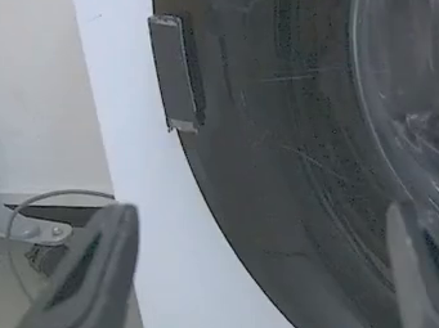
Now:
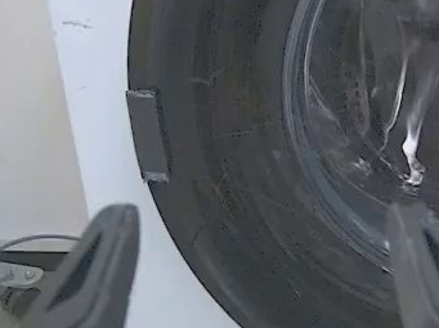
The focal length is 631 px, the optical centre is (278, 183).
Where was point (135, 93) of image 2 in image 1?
[159, 20]
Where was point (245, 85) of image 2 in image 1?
[291, 15]
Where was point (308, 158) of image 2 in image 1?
[365, 108]
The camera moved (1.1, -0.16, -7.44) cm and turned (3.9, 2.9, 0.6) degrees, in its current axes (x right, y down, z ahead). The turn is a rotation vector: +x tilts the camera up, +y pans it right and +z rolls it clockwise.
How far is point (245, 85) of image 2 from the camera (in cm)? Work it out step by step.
Same point in image 1: (291, 15)
Lens distortion: small
With the camera's turn undone = (291, 15) rotated by (-3.9, -2.9, -0.6) degrees = (258, 60)
Shift in y = 60 - 85 = -25 px
Pixels from centre = 60 - 183 = -123 px
Depth = (focal length · move down - pixels from centre · move ahead) / shift = (631 · (-0.16) - (-123) · (-7.44)) / (-25) = (-100.96 - 915.12) / (-25) = -1016.08 / (-25) = 40.6 cm
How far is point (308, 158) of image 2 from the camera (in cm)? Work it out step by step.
Same point in image 1: (365, 108)
Lens distortion: small
With the camera's turn undone = (365, 108) rotated by (-3.9, -2.9, -0.6) degrees = (332, 151)
Shift in x = 332 - 308 = 24 px
Pixels from centre = 332 - 278 = 54 px
Depth = (focal length · move right - pixels from centre · move ahead) / shift = (631 · 1.1 - 54 · (-7.44)) / 24 = (694.1 - (-401.76)) / 24 = 1095.86 / 24 = 45.7 cm
